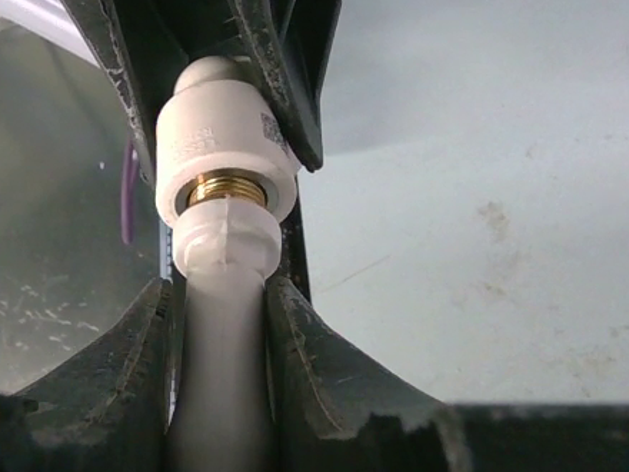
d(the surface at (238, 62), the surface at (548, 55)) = 48.3 cm
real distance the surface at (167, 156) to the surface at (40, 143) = 60.6 cm
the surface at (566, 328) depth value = 50.8 cm
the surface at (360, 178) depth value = 58.5 cm
